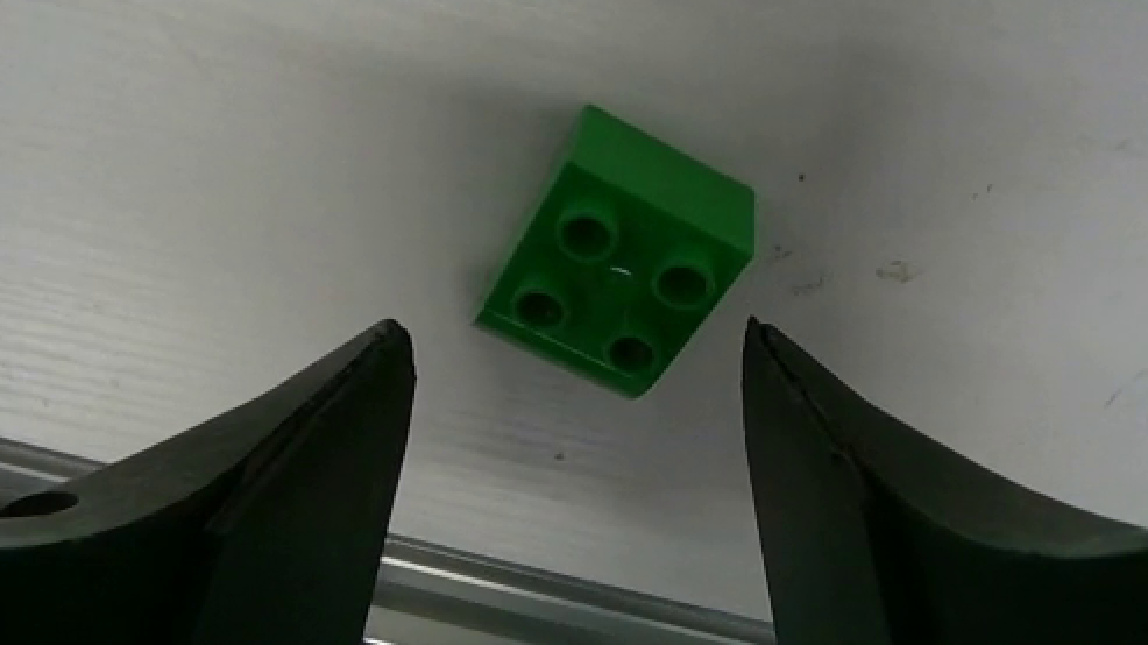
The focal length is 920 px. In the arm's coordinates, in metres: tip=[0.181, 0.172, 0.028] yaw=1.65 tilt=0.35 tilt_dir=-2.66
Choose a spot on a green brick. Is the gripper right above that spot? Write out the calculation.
Green brick: pixel (639, 236)
Spot straight below the gripper: (580, 332)
Error right in the image ≈ 0.010 m
Error up in the image ≈ 0.020 m
Image right, in the arm's axes = (cos(yaw), sin(yaw)) = (cos(1.65), sin(1.65)) = (-0.079, 0.997)
Image up, in the arm's axes = (-sin(yaw), cos(yaw)) = (-0.997, -0.079)
Move = error right × image right + error up × image up = 0.010 × (-0.079, 0.997) + 0.020 × (-0.997, -0.079) = (-0.021, 0.008) m
Target = tip + move = (0.181, 0.172) + (-0.021, 0.008) = (0.160, 0.180) m
Length of the move = √((-0.021)² + 0.008²) = 0.022 m
Lined up (within 0.02 m)? 0.022 ≥ 0.02, so no
